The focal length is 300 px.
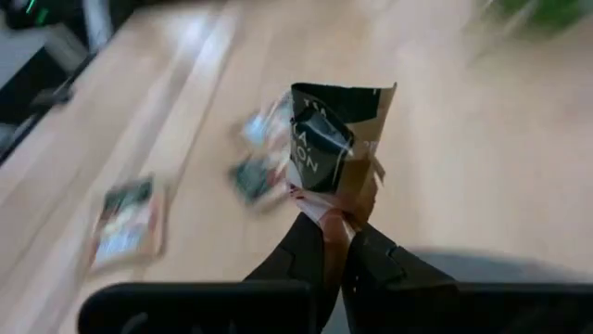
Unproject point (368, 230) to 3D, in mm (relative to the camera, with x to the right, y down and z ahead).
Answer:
(20, 18, 85)

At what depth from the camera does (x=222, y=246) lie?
21.2 cm

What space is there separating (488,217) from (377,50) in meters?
0.207

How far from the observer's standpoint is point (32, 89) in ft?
1.335

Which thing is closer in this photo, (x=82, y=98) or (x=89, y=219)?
(x=89, y=219)

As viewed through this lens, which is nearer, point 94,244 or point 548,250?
point 548,250

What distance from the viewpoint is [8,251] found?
9.76 inches

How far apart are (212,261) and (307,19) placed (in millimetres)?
329

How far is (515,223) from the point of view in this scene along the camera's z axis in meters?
0.182

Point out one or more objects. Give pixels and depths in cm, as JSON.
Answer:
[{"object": "dark-and-white tea sachet", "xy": [334, 138], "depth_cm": 8.1}]

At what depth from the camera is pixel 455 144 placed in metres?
0.225

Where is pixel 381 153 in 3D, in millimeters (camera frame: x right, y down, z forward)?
(65, -12, 234)

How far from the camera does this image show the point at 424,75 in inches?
11.01

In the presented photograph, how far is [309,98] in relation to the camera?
0.277ft

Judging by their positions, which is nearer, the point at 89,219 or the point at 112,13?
the point at 89,219

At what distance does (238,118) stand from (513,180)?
0.758ft

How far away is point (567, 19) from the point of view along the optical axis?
25.6 centimetres

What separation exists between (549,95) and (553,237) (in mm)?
128
